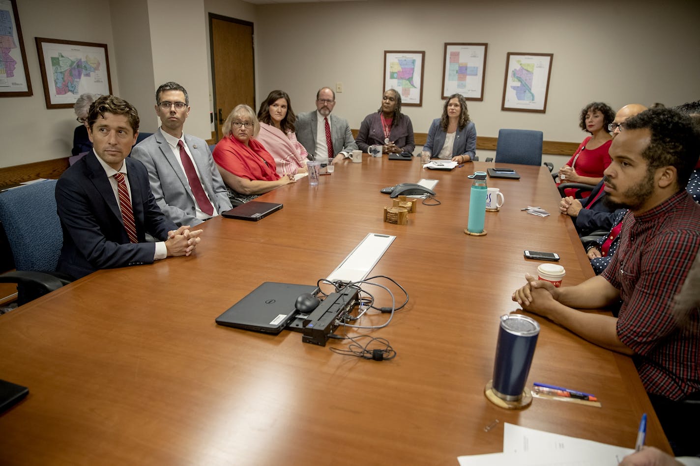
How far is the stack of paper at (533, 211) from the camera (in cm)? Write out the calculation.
Edge pixels: (522, 208), (549, 215)
Actual span parallel to the image plane ≈ 15.6 cm
Span in the image = √((549 − 522)² + (215 − 208)²) = 28 px
Focal length ≈ 450 px
Distance from the camera = focal length × actual span ÷ span in the image = 450 × 15.6 ÷ 28 = 250.7 cm
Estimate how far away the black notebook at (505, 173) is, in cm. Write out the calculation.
Edge pixels: (487, 172), (518, 174)
Actual span parallel to the image plane ≈ 24.5 cm
Span in the image = √((518 − 487)² + (174 − 172)²) = 31 px
Distance from the camera = focal length × actual span ÷ span in the image = 450 × 24.5 ÷ 31 = 355.6 cm
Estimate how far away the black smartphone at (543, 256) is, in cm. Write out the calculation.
Edge pixels: (523, 254), (560, 258)
Actual span parallel to the image plane ≈ 14.5 cm
Span in the image = √((560 − 523)² + (258 − 254)²) = 37 px
Distance from the camera = focal length × actual span ÷ span in the image = 450 × 14.5 ÷ 37 = 176.4 cm
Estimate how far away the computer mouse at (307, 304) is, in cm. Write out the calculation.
Edge pixels: (294, 303), (319, 303)
Actual span parallel to the image plane ≈ 7.2 cm
Span in the image = 319 − 294 = 25 px
Distance from the camera = focal length × actual span ÷ span in the image = 450 × 7.2 ÷ 25 = 129.6 cm
